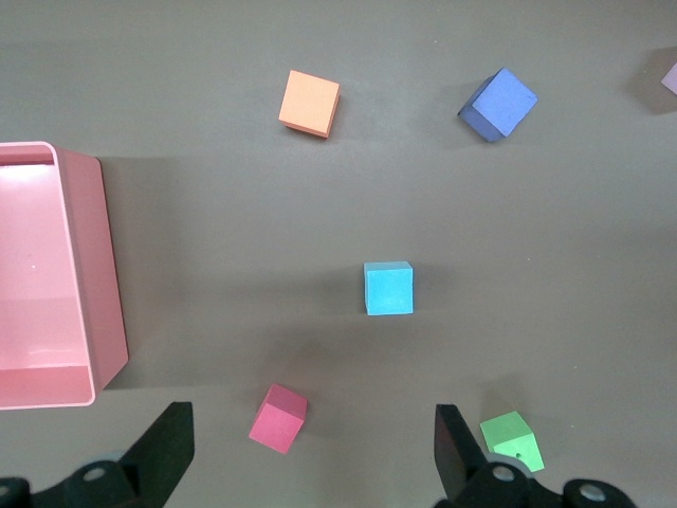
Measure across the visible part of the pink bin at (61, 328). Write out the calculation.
Real span ≈ 31.2 cm
Edge pixels: (63, 150), (63, 405)
Span in the image = 405 − 150 = 255 px
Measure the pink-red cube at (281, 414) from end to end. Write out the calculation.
Real span ≈ 7.8 cm
Edge pixels: (266, 445), (292, 393)
Span in the image = √((292 − 266)² + (445 − 393)²) = 58 px
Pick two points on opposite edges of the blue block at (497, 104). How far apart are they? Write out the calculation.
Real span ≈ 6.5 cm
Edge pixels: (478, 88), (518, 123)
Span in the image = √((518 − 478)² + (123 − 88)²) = 53 px
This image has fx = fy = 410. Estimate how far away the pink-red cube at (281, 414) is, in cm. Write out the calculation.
Distance = focal length × real span ÷ span in the image = 410 × 7.8 ÷ 58 = 55.1 cm
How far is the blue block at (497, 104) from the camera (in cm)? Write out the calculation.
Distance = focal length × real span ÷ span in the image = 410 × 6.5 ÷ 53 = 50.3 cm
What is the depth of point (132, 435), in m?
0.63
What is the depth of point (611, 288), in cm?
59.7
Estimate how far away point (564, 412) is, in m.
0.63
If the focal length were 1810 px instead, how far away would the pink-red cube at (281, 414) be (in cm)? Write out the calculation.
Distance = focal length × real span ÷ span in the image = 1810 × 7.8 ÷ 58 = 243.4 cm
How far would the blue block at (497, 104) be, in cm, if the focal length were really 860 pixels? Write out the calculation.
Distance = focal length × real span ÷ span in the image = 860 × 6.5 ÷ 53 = 105.5 cm
